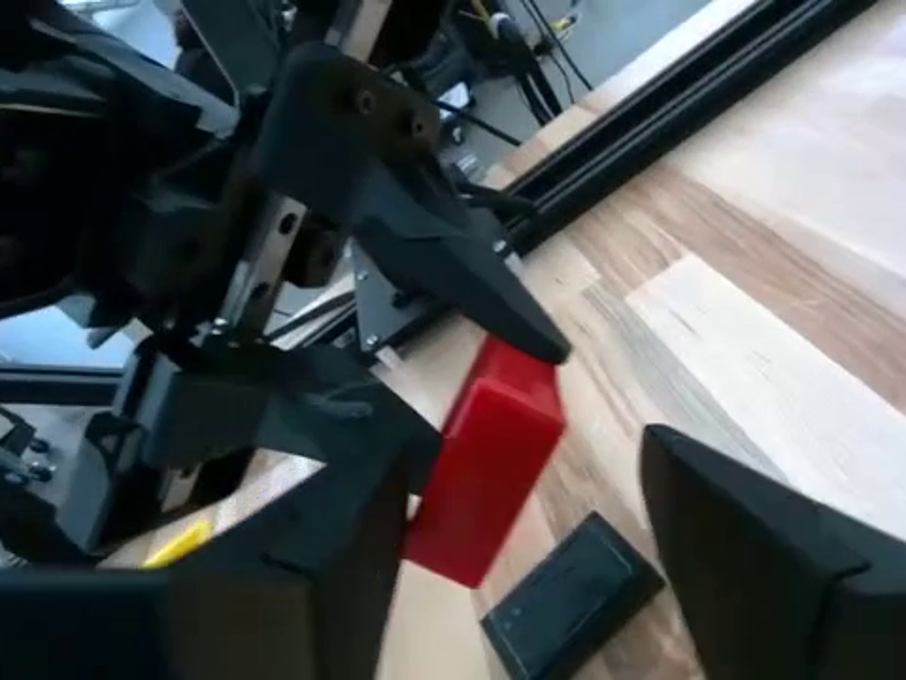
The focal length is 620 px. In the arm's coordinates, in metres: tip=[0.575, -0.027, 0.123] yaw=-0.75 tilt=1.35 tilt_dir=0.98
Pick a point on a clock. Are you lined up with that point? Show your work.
Clock: at (486, 459)
Going straight down, the gripper lands at: (532, 449)
Gap right in the image: about -0.005 m
Gap up in the image: about -0.006 m
Image right, in the arm's axes = (cos(yaw), sin(yaw)) = (cos(-0.75), sin(-0.75)) = (0.732, -0.682)
Image up, in the arm's axes = (-sin(yaw), cos(yaw)) = (0.682, 0.732)
Move = gap right * image right + gap up * image up = -0.005 * (0.732, -0.682) + (-0.006) * (0.682, 0.732) = (-0.008, -0.001) m
New position = tip + move = (0.575, -0.027) + (-0.008, -0.001) = (0.567, -0.028) m
Length of the move = sqrt((-0.008)^2 + (-0.001)^2) = 0.008 m
Lined up (within 0.02 m)? 0.008 < 0.02, so yes
